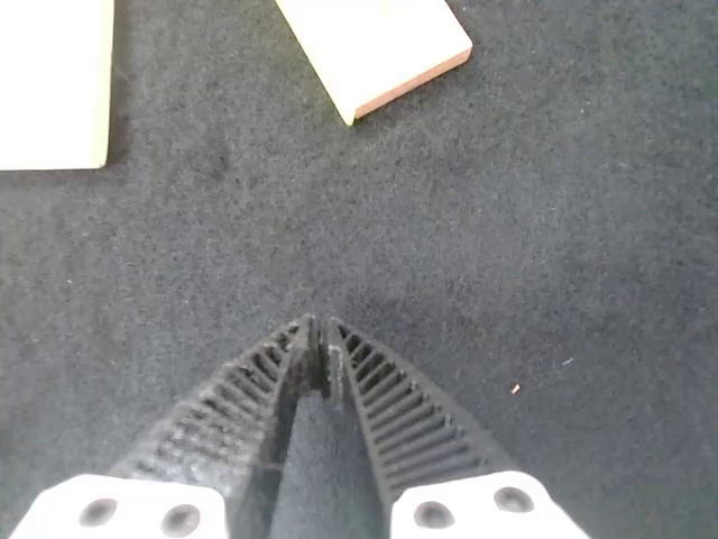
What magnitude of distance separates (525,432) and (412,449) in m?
0.065

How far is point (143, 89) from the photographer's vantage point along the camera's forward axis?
0.515 ft

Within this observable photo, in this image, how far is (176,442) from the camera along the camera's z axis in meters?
0.087

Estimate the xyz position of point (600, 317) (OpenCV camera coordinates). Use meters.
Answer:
(0.068, 0.015, 0.140)

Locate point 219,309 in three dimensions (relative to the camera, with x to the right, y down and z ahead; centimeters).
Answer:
(-3.9, 1.4, 14.9)

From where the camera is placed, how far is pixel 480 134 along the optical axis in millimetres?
147

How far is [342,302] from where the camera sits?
0.147 m

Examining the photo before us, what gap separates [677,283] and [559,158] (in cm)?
4.6

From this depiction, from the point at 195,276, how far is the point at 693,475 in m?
0.146

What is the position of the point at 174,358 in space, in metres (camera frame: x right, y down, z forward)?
(-0.052, 0.028, 0.148)

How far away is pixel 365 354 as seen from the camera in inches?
4.54

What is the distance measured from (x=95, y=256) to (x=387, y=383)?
102 millimetres

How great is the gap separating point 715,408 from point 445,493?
0.330 feet

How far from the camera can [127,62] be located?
158 millimetres

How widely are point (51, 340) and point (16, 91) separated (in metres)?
0.078

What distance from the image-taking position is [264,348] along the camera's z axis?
113 mm

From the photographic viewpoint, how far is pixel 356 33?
14.8cm

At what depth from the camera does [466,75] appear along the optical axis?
0.488ft
